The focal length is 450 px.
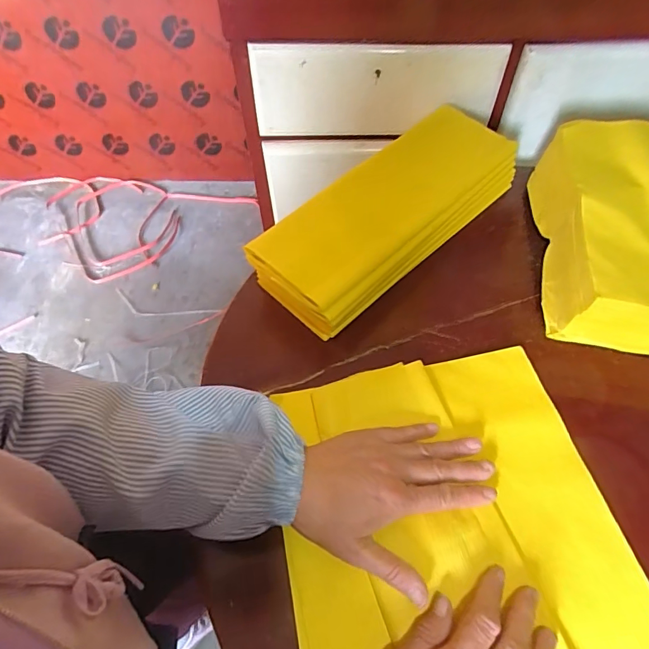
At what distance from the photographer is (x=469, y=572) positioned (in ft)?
1.139

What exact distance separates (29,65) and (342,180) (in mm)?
1058

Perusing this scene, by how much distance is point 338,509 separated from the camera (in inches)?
13.04

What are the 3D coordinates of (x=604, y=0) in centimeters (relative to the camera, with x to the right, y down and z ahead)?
(32.0, -37.1, 50.9)

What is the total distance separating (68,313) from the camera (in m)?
1.120

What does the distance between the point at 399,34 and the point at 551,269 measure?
1.133ft

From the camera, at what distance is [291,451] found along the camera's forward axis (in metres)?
0.335

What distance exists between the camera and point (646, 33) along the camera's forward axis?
0.544 m

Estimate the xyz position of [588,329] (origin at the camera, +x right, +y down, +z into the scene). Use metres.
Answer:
(0.260, 0.005, 0.438)

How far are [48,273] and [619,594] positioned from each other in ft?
4.411

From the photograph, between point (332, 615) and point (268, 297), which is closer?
point (332, 615)

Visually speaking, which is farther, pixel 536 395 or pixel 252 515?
pixel 536 395

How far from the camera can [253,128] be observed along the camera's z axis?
122.1cm

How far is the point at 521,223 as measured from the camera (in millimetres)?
579

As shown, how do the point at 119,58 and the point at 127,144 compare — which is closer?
the point at 119,58

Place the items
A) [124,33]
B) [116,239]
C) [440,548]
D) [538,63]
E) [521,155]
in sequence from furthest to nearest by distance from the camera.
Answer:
[116,239] → [124,33] → [521,155] → [538,63] → [440,548]

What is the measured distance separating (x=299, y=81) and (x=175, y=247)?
0.807m

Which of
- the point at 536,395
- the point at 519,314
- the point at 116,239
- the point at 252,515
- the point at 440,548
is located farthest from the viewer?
the point at 116,239

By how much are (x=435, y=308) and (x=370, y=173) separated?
17.3 centimetres

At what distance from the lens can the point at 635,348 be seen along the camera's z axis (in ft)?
1.490

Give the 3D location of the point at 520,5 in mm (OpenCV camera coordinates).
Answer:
(230, -373, 521)

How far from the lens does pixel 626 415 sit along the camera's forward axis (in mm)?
429

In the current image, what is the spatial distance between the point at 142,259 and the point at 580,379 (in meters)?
1.088
